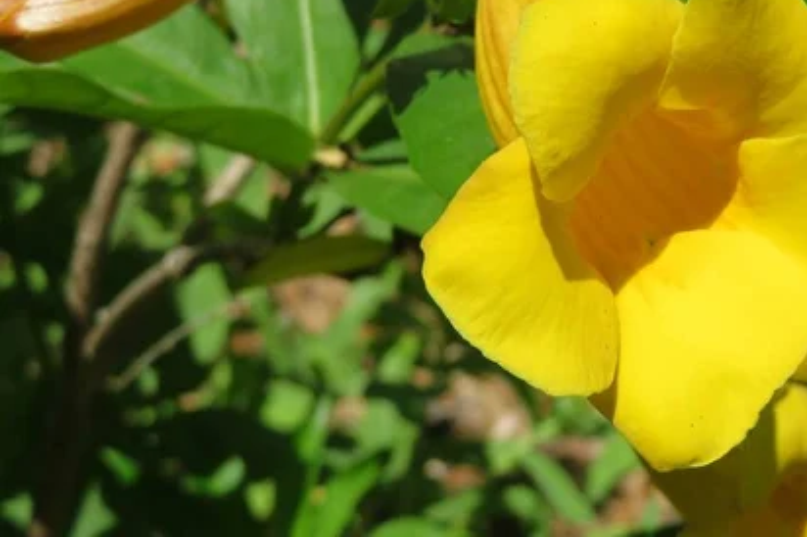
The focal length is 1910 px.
distance camera the red-tipped bud @ x=500, y=12
Give it in millimetres. Number only.
=> 295
